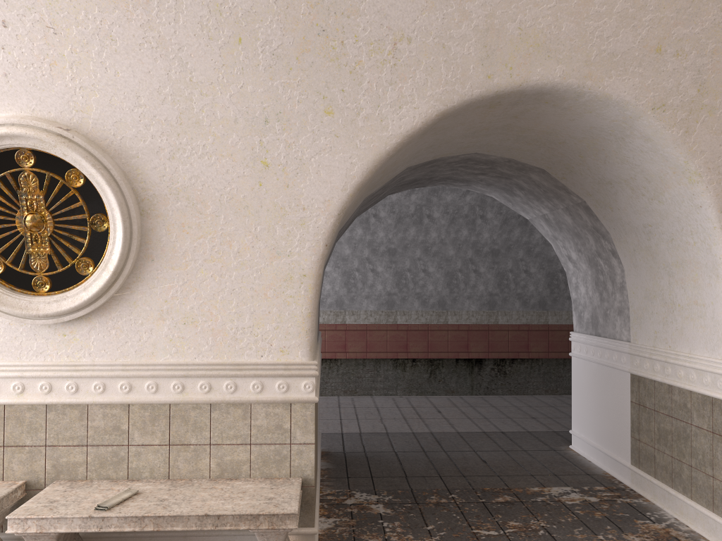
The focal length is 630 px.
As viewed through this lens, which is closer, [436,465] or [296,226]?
[296,226]

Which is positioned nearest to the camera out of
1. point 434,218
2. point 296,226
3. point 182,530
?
point 182,530

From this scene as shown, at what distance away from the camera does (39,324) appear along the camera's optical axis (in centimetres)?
378

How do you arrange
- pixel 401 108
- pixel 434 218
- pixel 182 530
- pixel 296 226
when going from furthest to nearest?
pixel 434 218, pixel 296 226, pixel 401 108, pixel 182 530

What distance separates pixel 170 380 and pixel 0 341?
1.06 meters

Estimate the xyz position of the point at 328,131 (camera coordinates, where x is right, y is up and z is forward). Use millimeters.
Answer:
(-186, 806, 3618)

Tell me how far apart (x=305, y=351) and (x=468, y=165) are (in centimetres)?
280

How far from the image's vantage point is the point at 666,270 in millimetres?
4737

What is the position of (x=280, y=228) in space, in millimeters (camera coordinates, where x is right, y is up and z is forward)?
(-494, 257, 3825)

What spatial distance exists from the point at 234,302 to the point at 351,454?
3018 millimetres

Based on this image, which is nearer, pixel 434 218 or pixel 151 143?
pixel 151 143

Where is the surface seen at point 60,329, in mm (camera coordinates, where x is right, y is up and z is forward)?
(-1856, -363, 3859)

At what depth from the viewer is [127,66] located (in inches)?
133

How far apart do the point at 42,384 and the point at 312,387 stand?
5.44 ft

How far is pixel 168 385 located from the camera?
389cm

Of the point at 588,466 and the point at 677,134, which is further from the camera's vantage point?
the point at 588,466

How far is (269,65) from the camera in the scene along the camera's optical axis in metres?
3.41

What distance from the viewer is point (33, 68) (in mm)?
3367

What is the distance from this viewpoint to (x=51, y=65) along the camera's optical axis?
3.36m

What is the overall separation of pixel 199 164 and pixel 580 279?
4.23 meters

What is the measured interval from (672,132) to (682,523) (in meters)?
2.81

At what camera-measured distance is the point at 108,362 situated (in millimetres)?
3868

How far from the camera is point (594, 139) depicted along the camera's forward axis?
4328 millimetres
